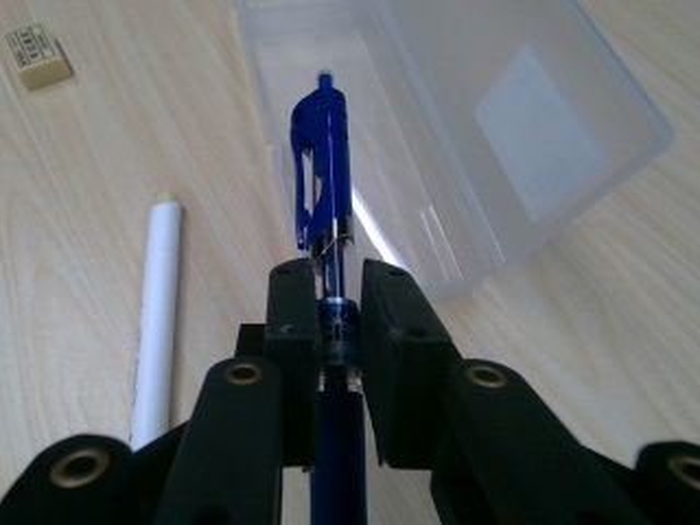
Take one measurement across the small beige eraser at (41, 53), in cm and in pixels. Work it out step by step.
True size: about 2.4 cm
Edges: (14, 64), (61, 46)
Size in pixels = sqrt((61 - 14)^2 + (64 - 46)^2) = 50 px
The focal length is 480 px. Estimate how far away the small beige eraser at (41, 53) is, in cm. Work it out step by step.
Distance = focal length * true size / size in pixels = 480 * 2.4 / 50 = 23.0 cm
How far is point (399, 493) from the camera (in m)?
0.160
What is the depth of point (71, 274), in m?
0.193
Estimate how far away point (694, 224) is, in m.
0.216
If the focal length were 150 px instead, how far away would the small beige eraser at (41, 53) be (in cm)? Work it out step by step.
Distance = focal length * true size / size in pixels = 150 * 2.4 / 50 = 7.2 cm
